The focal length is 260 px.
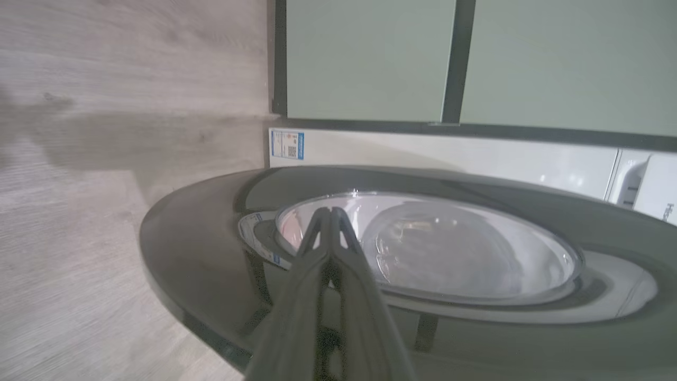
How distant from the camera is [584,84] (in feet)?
1.212

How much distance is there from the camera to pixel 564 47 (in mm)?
368

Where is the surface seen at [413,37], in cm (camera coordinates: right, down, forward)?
(13.3, -29.0, 45.5)

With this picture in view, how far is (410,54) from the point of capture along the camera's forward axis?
46.6 cm

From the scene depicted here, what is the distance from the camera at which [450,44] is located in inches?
17.49

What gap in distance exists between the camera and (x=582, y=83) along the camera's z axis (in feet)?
1.215

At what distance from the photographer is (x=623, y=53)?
13.14 inches

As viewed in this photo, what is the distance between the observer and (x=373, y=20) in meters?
0.475

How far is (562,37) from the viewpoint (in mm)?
365

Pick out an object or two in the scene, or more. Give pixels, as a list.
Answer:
- washing machine door (195, 238)
